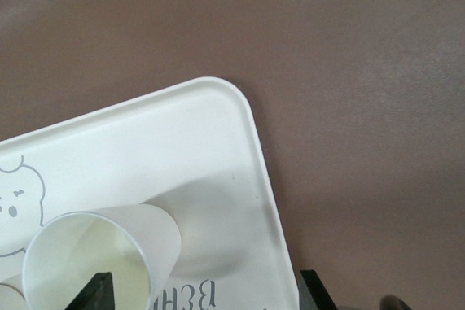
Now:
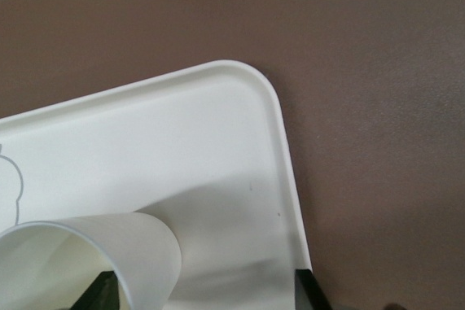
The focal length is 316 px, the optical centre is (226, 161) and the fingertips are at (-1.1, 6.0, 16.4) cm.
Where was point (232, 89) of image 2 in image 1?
[213, 99]
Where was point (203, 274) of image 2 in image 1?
[200, 250]
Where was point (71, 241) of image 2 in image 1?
[94, 227]
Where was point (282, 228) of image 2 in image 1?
[259, 206]
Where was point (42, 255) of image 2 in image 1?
[72, 240]
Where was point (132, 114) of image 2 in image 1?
[132, 124]
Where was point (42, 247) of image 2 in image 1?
[72, 234]
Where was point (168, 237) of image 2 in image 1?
[168, 223]
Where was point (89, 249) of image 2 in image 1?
[109, 233]
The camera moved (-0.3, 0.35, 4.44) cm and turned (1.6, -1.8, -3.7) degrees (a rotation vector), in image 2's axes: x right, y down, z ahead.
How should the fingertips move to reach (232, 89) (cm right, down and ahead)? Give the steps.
In image 1: (213, 99)
Lens distortion: small
Without the rotation = (213, 99) rotated by (-1.6, 1.8, 3.7) degrees = (227, 108)
Disparity in y = 108 - 89 = 19 px
Pixels from centre = 108 - 161 = -53 px
Depth = (focal length * move down - pixels from centre * move ahead) / disparity = (316 * 0.35 - (-53) * 4.44) / 19 = (110.6 - (-235.32)) / 19 = 345.92 / 19 = 18.2 cm
Right of the camera = (x - centre x) * depth / focal length = (232 - 226) * 18.2 / 316 = 0.3 cm
Down from the camera = (y - centre y) * depth / focal length = (89 - 161) * 18.2 / 316 = -4.1 cm
From the fingertips = (right, down, depth) - fingertips = (0.3, -4.1, 18.2) - (-1.1, 6.0, 16.4) = (1.4, -10.1, 1.8) cm
Would the fingertips close on that exact spot? no
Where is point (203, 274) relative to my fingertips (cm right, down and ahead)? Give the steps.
In image 1: (200, 250)
Lens distortion: small, but the point shifts too little to triangulate reliably
Estimated depth ~ 18.4 cm
Right of the camera = (x - centre x) * depth / focal length = (203 - 226) * 18.4 / 316 = -1.3 cm
Down from the camera = (y - centre y) * depth / focal length = (274 - 161) * 18.4 / 316 = 6.6 cm
From the fingertips = (right, down, depth) - fingertips = (-1.3, 6.6, 18.4) - (-1.1, 6.0, 16.4) = (-0.2, 0.6, 2.0) cm
Would the fingertips close on that exact spot? no
